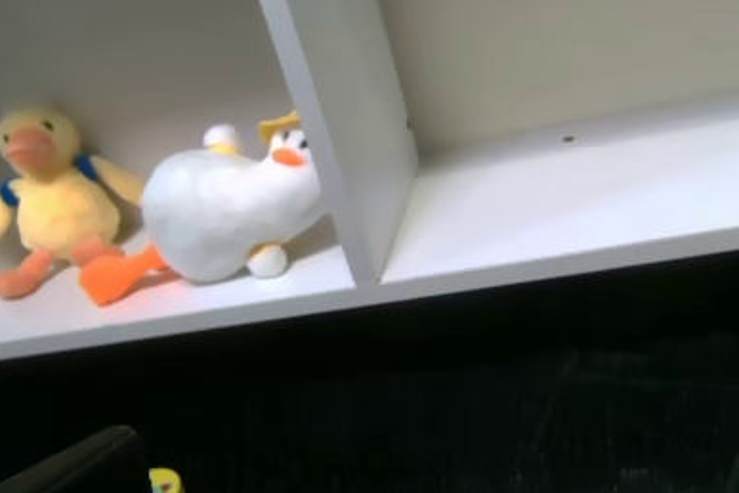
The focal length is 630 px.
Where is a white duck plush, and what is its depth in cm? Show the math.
Location: (230, 205)
Edges: (186, 151), (208, 281)
Size in pixels = √((208 - 186)² + (281 - 151)²) = 132 px
Real size ≈ 7.6 cm
Depth = focal length · real size / size in pixels = 630 · 7.6 / 132 = 36.3 cm
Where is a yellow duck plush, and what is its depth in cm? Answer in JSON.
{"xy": [69, 218], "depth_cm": 43.2}
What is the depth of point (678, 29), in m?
0.451
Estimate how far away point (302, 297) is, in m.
0.333
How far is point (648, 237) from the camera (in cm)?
30.1
